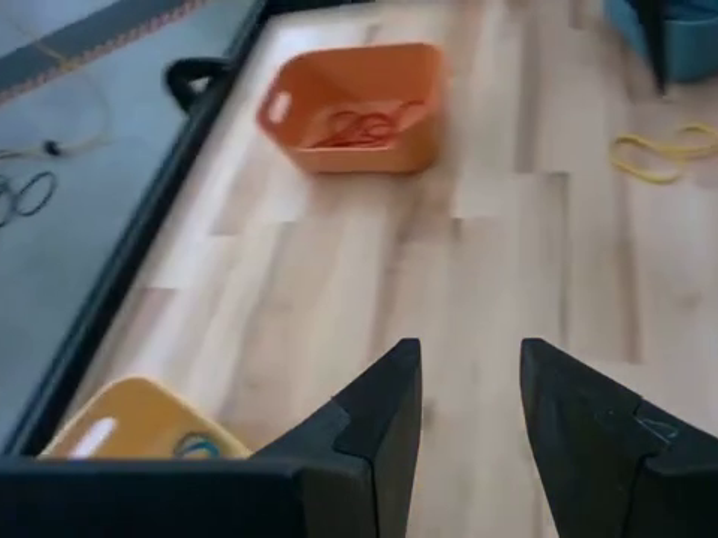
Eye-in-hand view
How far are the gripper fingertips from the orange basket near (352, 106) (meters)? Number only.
0.406
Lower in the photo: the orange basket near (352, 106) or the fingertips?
the fingertips
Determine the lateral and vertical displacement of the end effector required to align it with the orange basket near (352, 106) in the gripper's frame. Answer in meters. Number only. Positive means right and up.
(-0.084, 0.047)
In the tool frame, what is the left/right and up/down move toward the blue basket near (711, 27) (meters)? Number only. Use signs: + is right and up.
(0.196, 0.105)
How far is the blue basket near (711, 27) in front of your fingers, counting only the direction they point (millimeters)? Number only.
294
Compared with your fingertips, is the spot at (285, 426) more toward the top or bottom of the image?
bottom
